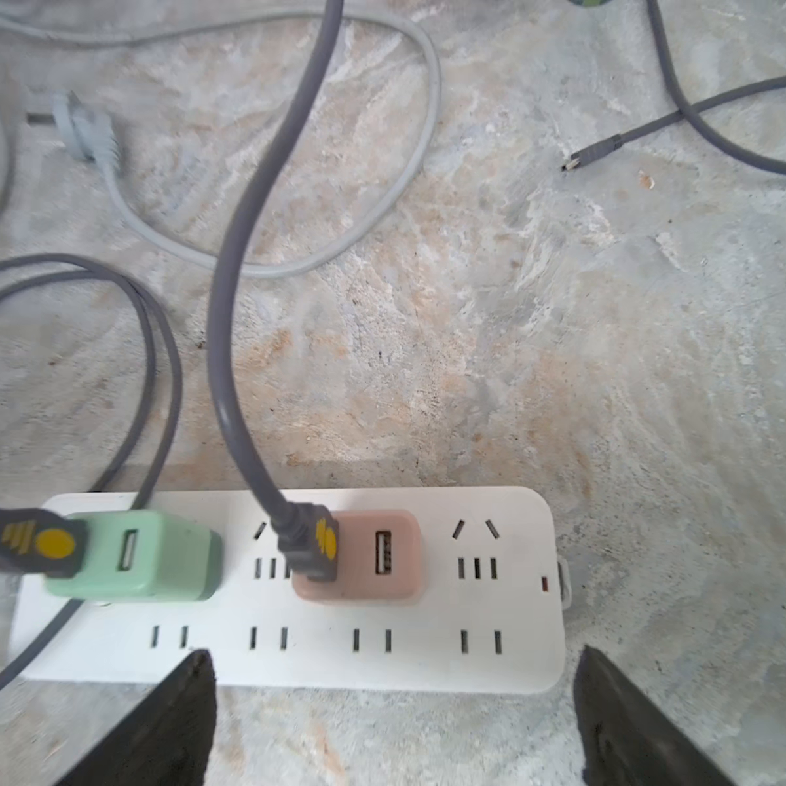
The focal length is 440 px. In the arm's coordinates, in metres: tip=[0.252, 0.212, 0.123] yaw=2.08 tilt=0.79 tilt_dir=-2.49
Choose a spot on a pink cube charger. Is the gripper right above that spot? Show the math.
Pink cube charger: pixel (378, 553)
Going straight down, the gripper lands at: (420, 623)
Gap right in the picture ~ -0.010 m
Gap up in the picture ~ 0.023 m
Picture right, in the arm's axes = (cos(yaw), sin(yaw)) = (cos(2.08), sin(2.08)) = (-0.487, 0.873)
Picture up, in the arm's axes = (-sin(yaw), cos(yaw)) = (-0.873, -0.487)
Move = gap right * picture right + gap up * picture up = -0.010 * (-0.487, 0.873) + 0.023 * (-0.873, -0.487) = (-0.015, -0.020) m
Target = tip + move = (0.252, 0.212) + (-0.015, -0.020) = (0.237, 0.192) m
Distance to move = sqrt((-0.015)**2 + (-0.020)**2) = 0.025 m
Lined up (within 0.02 m)? 0.025 >= 0.02, so no
